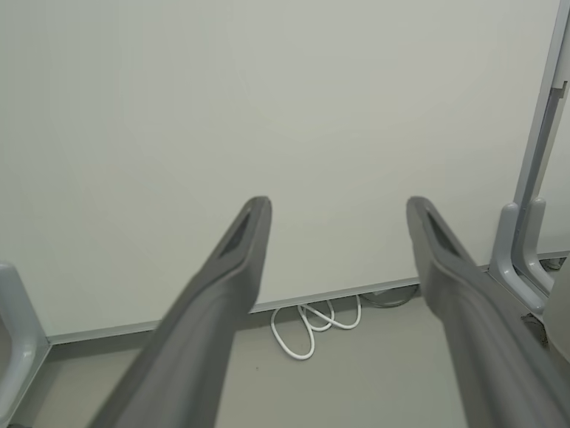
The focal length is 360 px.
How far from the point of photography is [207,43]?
51.5 centimetres

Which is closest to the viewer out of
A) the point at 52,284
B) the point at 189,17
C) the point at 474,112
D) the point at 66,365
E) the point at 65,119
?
the point at 189,17

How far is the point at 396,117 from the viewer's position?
593 mm

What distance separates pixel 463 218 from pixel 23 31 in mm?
780

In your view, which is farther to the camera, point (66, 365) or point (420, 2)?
point (66, 365)

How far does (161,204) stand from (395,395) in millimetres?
514

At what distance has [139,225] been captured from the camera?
637 mm

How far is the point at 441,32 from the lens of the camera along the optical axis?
1.746 feet

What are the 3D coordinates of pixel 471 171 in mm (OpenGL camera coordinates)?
(368, 82, -665)

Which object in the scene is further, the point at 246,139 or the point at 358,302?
the point at 358,302

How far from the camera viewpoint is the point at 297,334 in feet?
2.538

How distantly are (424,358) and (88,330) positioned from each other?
622 mm

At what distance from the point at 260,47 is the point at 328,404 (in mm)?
590

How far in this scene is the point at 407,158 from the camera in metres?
0.633

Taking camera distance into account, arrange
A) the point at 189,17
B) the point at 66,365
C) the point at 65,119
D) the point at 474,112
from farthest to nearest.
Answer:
the point at 66,365 > the point at 474,112 > the point at 65,119 > the point at 189,17

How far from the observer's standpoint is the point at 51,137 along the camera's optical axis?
1.825ft

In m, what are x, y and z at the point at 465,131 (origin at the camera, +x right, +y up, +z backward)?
(0.335, 0.153, -0.620)

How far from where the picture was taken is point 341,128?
1.947ft

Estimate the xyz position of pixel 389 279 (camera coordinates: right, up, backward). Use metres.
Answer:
(0.224, -0.142, -0.767)

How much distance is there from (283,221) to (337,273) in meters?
0.170

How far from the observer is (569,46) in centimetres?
56.3

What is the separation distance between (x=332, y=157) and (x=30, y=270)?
52.2 cm
